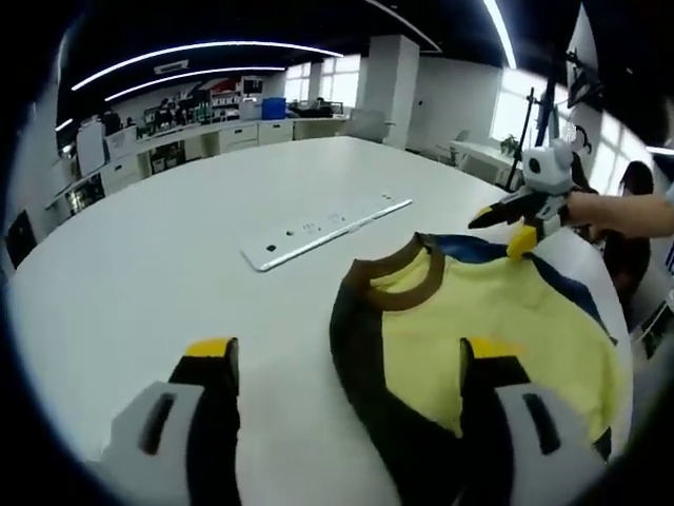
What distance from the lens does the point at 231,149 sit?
1.702 metres

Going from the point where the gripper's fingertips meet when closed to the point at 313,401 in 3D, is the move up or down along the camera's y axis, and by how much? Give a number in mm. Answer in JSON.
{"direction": "down", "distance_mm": 52}

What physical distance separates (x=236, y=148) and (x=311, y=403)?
7.067ft

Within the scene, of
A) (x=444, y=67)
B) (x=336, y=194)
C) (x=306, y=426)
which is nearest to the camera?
(x=306, y=426)

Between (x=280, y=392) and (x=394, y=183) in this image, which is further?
(x=394, y=183)

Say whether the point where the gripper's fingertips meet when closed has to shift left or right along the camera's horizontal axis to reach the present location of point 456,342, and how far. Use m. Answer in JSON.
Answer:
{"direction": "right", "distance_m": 0.095}

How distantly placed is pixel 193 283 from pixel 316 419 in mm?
175

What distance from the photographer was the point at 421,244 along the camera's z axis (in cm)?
26.4

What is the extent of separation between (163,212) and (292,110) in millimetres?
2383

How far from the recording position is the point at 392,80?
3.130 metres

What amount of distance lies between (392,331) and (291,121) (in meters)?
2.351

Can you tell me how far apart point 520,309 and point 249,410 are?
0.907 feet

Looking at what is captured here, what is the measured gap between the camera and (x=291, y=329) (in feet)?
0.546

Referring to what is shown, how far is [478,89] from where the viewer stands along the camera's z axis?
305.5 cm

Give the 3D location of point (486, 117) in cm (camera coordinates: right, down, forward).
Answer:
(281.5, -260.3, 325.9)

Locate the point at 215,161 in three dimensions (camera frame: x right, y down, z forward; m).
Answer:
(-0.398, -0.257, 0.553)

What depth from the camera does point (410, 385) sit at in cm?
12.9

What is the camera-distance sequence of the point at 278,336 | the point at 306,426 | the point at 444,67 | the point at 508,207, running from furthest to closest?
the point at 444,67 → the point at 508,207 → the point at 278,336 → the point at 306,426

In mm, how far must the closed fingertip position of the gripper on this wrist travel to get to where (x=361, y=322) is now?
42

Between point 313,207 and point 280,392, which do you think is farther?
point 313,207

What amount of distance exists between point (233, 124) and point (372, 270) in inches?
91.15

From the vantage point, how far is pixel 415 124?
4329 mm

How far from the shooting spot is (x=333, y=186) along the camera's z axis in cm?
41.6

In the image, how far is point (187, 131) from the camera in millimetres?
1766

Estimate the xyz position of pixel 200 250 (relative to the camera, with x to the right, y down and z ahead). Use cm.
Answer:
(-17.9, 0.5, 23.0)

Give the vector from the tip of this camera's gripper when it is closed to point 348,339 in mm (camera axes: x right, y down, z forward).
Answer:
(4, 12, 16)
